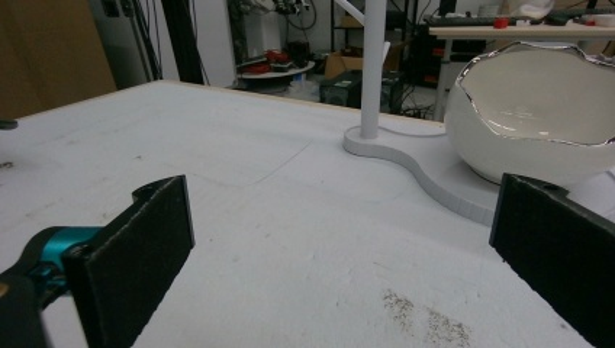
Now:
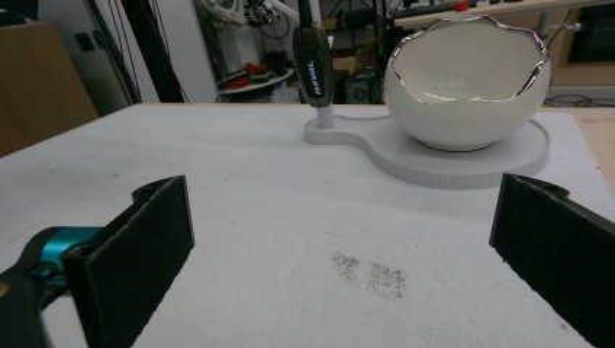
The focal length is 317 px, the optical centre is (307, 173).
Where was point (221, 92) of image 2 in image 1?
[239, 75]
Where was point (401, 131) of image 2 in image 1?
[452, 155]
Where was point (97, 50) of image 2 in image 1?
[122, 17]
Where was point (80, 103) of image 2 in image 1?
[99, 69]
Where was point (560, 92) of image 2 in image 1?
hidden
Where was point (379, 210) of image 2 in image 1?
[431, 245]
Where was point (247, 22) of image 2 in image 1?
[275, 8]
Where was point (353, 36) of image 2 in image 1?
hidden
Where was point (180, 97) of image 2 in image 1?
[201, 78]
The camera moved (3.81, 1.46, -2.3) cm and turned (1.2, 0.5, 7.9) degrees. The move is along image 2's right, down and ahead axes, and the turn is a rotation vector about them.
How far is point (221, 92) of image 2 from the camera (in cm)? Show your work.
Match in image 1: (239, 75)
Lens distortion: small
Corrected for the turn = (239, 75) rotated by (-1.2, -0.5, -7.9) degrees = (224, 92)
Shift in x = 224 - 221 = 3 px, too small to triangulate
Estimated depth ≈ 275.5 cm
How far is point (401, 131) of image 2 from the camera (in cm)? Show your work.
Match in image 1: (452, 155)
Lens distortion: small
Corrected for the turn = (452, 155) rotated by (-1.2, -0.5, -7.9) degrees = (445, 142)
Shift in x = 445 - 401 = 44 px
Pixels from centre = 445 - 307 = 138 px
Depth = (focal length × move right - pixels from centre × move ahead) / shift = (317 × 3.81 - 138 × (-2.3)) / 44 = (1207.77 - (-317.4)) / 44 = 1525.17 / 44 = 34.7 cm
